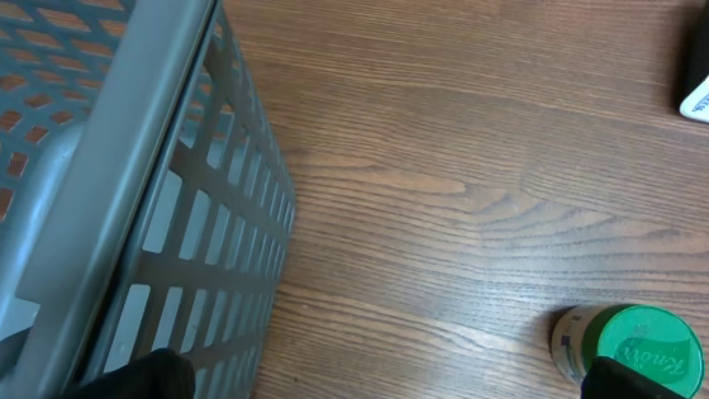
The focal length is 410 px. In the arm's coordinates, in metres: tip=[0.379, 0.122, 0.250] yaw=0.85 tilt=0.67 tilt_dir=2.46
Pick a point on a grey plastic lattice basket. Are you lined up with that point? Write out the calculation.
Grey plastic lattice basket: at (134, 203)
Going straight down, the gripper lands at: (390, 334)
Offset right in the picture ≈ -0.050 m
Offset up in the picture ≈ 0.036 m
Picture right, in the arm's axes = (cos(yaw), sin(yaw)) = (cos(0.85), sin(0.85)) = (0.660, 0.751)
Picture up, in the arm's axes = (-sin(yaw), cos(yaw)) = (-0.751, 0.660)
Move = offset right · picture right + offset up · picture up = -0.050 · (0.660, 0.751) + 0.036 · (-0.751, 0.660) = (-0.060, -0.014) m
Target = tip + move = (0.379, 0.122) + (-0.060, -0.014) = (0.319, 0.108) m
Distance to move = √((-0.060)² + (-0.014)²) = 0.062 m
Lined up (within 0.02 m)? 0.062 ≥ 0.02, so no
